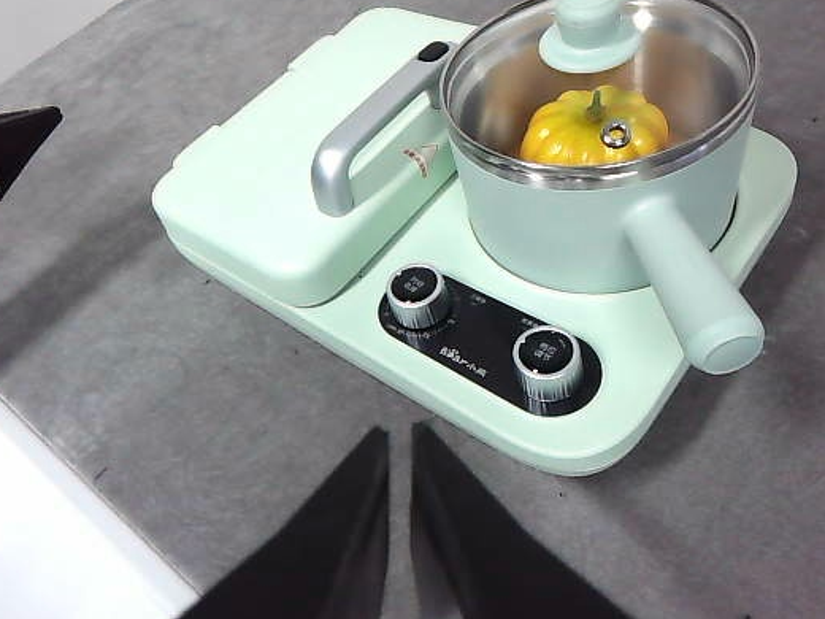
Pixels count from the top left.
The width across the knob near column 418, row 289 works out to three centimetres.
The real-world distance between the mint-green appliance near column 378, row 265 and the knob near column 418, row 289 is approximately five centimetres.
